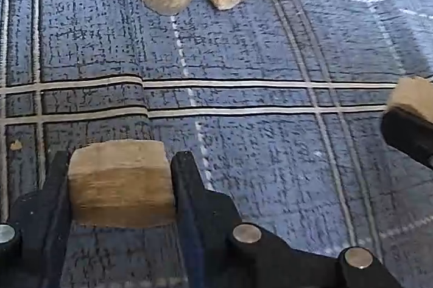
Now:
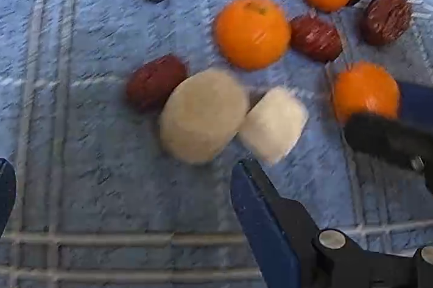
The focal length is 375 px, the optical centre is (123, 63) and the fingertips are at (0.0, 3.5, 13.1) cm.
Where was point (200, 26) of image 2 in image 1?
out of view
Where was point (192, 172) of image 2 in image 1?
[155, 29]
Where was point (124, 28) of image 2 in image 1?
out of view
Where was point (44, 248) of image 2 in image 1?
[28, 97]
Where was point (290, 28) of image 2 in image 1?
out of view
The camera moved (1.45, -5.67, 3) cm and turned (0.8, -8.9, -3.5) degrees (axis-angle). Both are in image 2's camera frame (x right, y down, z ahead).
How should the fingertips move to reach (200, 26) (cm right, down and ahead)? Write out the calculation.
In image 1: out of view, so can't triangulate
Estimated depth ≈ 18.8 cm
Right of the camera = (x - centre x) * depth / focal length = (200 - 123) * 18.8 / 375 = 3.9 cm
Down from the camera = (y - centre y) * depth / focal length = (26 - 63) * 18.8 / 375 = -1.9 cm
From the fingertips = (right, down, depth) - fingertips = (3.9, -1.9, 18.8) - (0.0, 3.5, 13.1) = (3.9, -5.4, 5.7) cm
Between the fingers? no
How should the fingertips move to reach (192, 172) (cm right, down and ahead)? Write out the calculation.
In image 1: (155, 29)
Lens distortion: small
Without the rotation = (155, 29) rotated by (-0.8, 8.9, 3.5) degrees = (217, 37)
Shift in y = 37 - 172 = -135 px
Pixels from centre = 37 - 63 = -26 px
Depth = (focal length * move down - pixels from centre * move ahead) / shift = (375 * (-5.67) - (-26) * 3) / (-135) = (-2126.25 - (-78)) / (-135) = -2048.25 / (-135) = 15.2 cm
Right of the camera ≈ 2.9 cm
Down from the camera ≈ 4.6 cm
From the fingertips = (right, down, depth) - fingertips = (2.9, 4.6, 15.2) - (0.0, 3.5, 13.1) = (2.9, 1.1, 2.1) cm
Between the fingers? no
